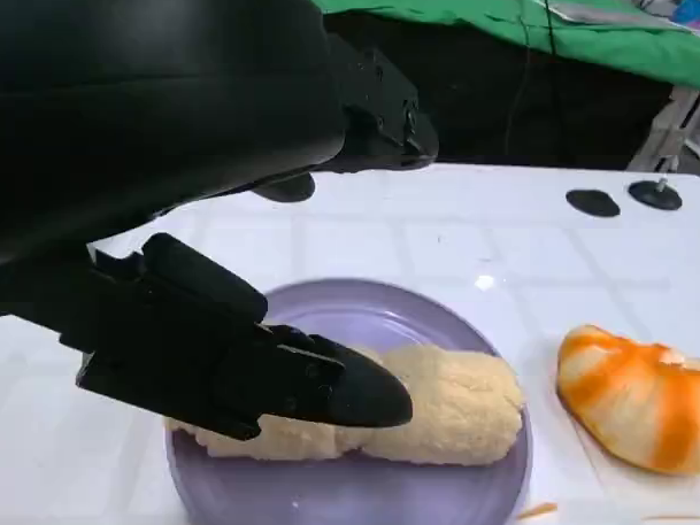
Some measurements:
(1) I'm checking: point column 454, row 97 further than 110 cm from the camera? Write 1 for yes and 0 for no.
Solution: 0
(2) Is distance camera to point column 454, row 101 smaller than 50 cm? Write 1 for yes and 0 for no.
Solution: 0
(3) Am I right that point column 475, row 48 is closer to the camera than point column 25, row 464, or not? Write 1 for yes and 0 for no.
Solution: 0
